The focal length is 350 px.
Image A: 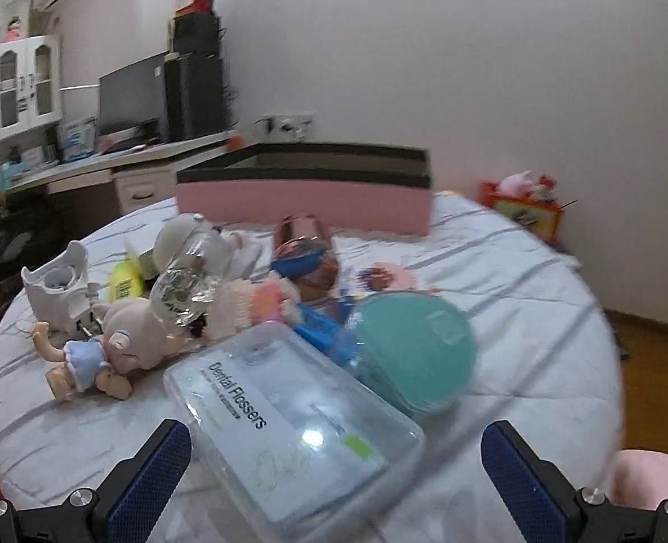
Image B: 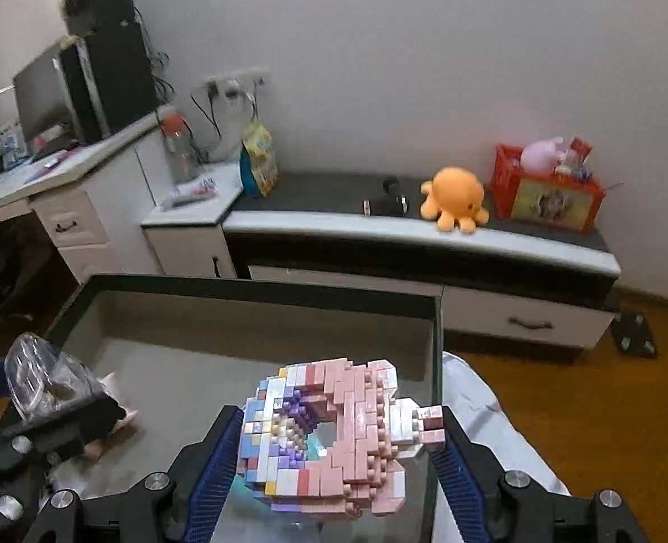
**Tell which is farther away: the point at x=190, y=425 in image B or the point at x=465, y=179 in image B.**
point at x=465, y=179 in image B

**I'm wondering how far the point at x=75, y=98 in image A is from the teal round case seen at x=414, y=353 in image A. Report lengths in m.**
2.597

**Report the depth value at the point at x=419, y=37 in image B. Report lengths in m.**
0.834

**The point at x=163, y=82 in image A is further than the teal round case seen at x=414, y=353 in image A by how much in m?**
0.998

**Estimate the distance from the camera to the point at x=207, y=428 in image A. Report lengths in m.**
0.101

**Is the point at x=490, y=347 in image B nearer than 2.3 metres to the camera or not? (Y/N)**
Y

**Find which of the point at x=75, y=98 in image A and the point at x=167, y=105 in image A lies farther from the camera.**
point at x=75, y=98 in image A

